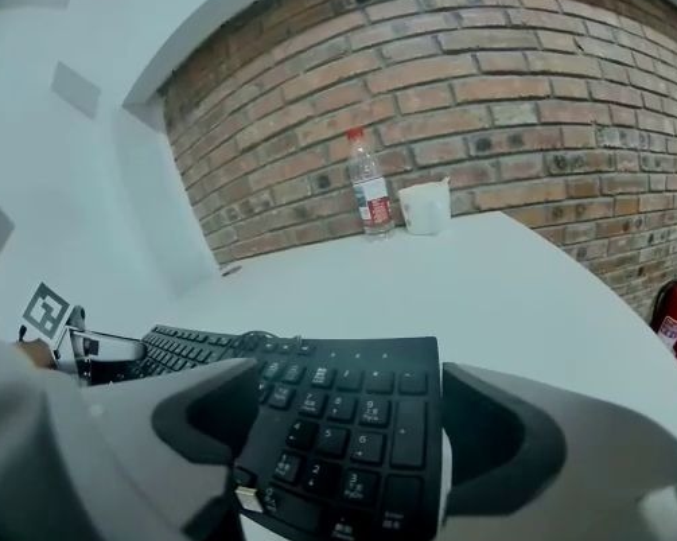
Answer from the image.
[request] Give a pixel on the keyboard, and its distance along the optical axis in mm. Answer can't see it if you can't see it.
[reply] <350, 435>, 87 mm
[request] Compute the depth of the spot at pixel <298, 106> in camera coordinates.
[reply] Roughly 390 mm.
